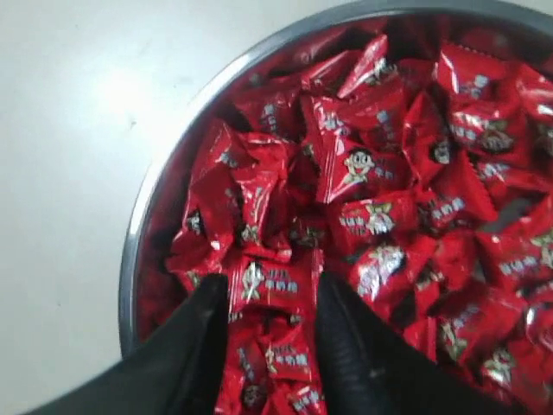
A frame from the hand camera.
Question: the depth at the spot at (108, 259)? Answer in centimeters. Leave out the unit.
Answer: 24.8

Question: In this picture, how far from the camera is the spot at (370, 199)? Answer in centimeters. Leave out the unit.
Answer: 18.0

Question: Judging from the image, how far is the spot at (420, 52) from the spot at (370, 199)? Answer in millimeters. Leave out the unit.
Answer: 69

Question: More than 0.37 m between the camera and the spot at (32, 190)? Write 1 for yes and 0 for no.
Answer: 0

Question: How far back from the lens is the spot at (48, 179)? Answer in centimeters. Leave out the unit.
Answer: 27.1

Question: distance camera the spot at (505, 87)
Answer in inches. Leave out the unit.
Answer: 6.8

